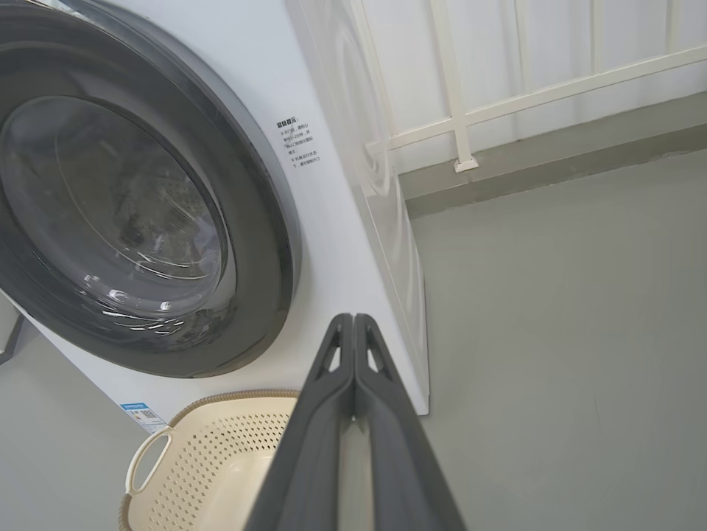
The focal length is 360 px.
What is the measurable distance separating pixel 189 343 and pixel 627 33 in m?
1.270

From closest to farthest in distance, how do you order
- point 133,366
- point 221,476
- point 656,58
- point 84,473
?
point 133,366 → point 221,476 → point 84,473 → point 656,58

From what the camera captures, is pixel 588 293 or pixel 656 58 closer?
pixel 588 293

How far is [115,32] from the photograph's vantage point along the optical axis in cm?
27.8

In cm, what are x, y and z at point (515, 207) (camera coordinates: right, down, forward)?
(45.9, -16.4, 103.7)

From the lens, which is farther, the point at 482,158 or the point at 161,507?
the point at 482,158

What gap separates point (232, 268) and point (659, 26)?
1.241 metres

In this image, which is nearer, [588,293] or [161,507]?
[161,507]

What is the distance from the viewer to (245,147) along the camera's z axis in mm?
316

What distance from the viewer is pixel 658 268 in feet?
2.204

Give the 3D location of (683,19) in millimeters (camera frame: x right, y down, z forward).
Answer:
(858, -640, 905)

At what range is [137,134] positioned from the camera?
1.273 ft

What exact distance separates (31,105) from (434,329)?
698 mm

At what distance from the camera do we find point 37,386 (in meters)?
1.092

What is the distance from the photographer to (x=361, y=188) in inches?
16.12

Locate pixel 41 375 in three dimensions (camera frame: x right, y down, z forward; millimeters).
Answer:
(-1052, 372, 1150)

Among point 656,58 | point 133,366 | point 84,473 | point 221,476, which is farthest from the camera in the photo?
point 656,58

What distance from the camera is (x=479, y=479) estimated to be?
1.547 ft

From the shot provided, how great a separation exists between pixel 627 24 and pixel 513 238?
0.644 metres

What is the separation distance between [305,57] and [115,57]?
0.160 meters

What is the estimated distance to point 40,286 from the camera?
47.9 cm

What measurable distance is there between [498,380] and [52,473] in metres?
0.947

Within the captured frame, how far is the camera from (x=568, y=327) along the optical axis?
2.058 ft
